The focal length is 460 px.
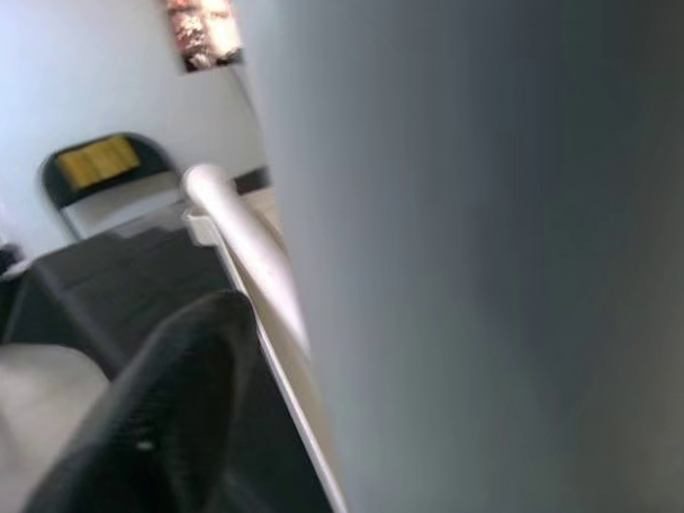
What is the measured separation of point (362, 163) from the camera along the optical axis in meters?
0.060

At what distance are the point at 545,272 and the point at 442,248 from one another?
0.012 metres

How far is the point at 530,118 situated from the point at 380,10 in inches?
0.76

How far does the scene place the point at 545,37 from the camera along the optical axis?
0.144 ft

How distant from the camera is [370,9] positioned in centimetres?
4.8

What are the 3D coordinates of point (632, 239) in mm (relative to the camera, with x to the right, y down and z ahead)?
(33, -2, 51)

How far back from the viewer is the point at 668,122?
0.047 meters

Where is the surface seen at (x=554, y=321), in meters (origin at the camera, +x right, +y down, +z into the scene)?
(0.026, 0.008, 0.055)

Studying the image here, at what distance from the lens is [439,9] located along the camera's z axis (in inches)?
1.78

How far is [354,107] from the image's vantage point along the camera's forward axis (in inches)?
2.37

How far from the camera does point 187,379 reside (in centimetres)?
6.6

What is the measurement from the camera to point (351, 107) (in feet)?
0.216
